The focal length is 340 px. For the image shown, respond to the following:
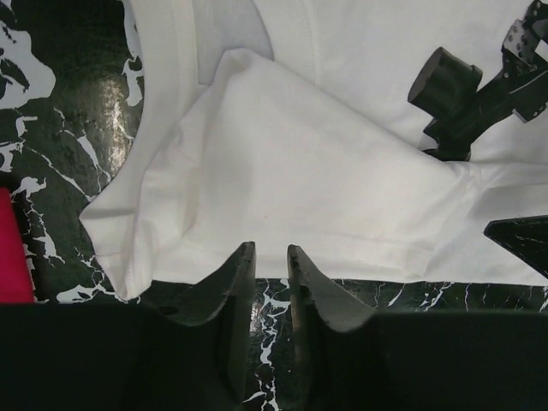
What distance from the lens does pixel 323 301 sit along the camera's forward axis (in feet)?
0.270

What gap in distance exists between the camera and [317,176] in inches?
8.32

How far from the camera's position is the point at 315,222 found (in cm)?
22.4

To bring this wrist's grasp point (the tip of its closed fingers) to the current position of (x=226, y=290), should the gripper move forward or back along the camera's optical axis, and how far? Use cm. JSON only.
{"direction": "back", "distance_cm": 6.0}

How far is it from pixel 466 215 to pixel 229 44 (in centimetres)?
21.5

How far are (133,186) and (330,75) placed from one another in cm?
13.2

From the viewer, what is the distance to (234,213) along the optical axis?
201mm

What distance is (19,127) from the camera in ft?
0.561

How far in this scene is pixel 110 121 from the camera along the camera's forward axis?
18.0 centimetres

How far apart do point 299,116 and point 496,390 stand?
18.0cm

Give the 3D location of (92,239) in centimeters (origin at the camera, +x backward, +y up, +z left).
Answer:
(-19.4, -1.8, 10.8)

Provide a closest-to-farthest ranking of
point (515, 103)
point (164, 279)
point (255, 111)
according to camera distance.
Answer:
point (255, 111), point (164, 279), point (515, 103)

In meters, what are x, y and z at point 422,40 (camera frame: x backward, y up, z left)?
(-0.199, 0.101, -0.089)

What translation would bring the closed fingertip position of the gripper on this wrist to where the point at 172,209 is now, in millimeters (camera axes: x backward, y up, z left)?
(-41, 19, 57)

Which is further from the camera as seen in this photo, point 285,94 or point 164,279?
point 164,279

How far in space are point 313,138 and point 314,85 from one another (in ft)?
0.101

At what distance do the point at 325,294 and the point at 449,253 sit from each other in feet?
0.739

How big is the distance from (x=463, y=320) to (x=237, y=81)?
16.3 centimetres

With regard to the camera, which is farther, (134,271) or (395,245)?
(395,245)

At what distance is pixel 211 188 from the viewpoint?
0.192 meters

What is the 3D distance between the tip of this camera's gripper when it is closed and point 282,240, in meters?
0.072

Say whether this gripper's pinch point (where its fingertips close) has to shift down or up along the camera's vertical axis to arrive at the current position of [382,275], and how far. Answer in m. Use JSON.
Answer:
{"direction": "down", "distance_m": 0.033}

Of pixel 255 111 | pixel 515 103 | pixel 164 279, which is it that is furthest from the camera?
pixel 515 103

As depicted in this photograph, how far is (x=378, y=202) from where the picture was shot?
9.07 inches

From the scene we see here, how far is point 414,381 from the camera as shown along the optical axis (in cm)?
2.9

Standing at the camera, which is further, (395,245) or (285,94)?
(395,245)

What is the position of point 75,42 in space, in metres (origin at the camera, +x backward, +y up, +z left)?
(-0.162, 0.081, 0.098)
